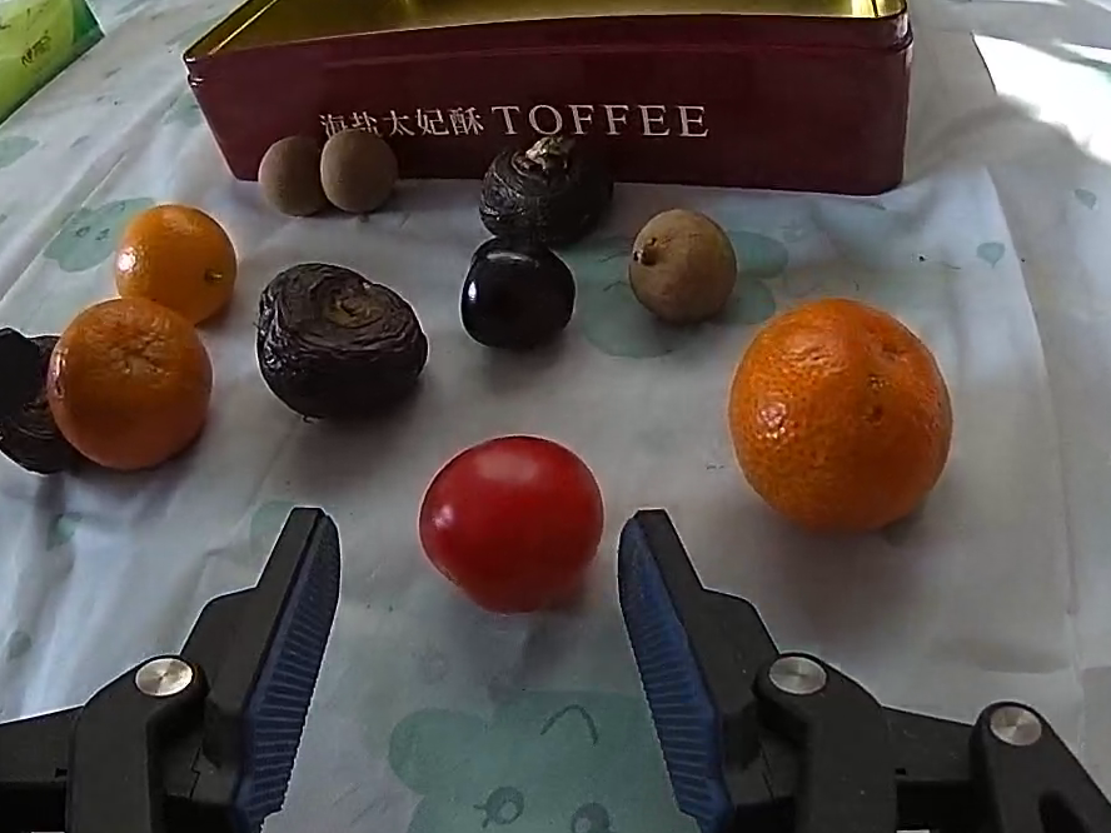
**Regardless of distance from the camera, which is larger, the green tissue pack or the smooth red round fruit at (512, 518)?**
green tissue pack

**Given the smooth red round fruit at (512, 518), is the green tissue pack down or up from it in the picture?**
up

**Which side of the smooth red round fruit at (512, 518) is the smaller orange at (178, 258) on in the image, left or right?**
left

